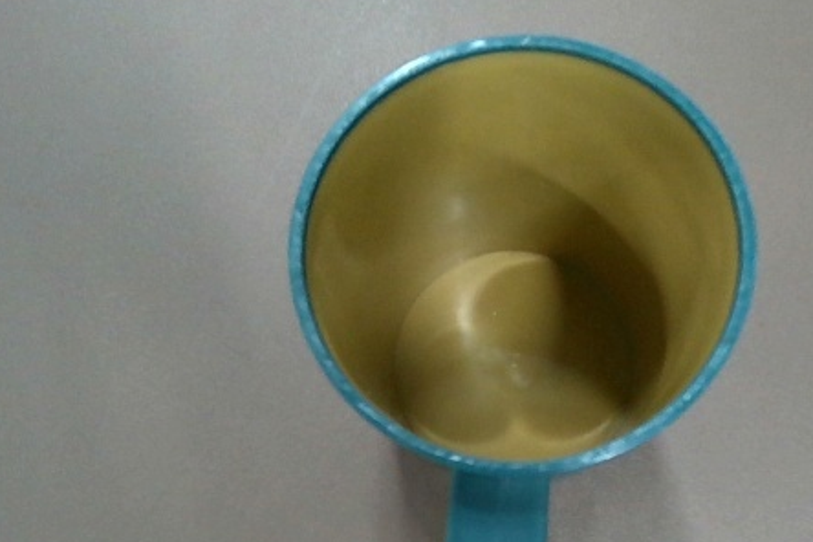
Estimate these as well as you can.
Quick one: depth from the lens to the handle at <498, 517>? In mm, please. 143 millimetres
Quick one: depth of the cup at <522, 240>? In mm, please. 195 millimetres
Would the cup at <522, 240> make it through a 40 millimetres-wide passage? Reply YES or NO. NO
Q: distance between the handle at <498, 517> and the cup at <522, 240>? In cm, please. 8.4 centimetres
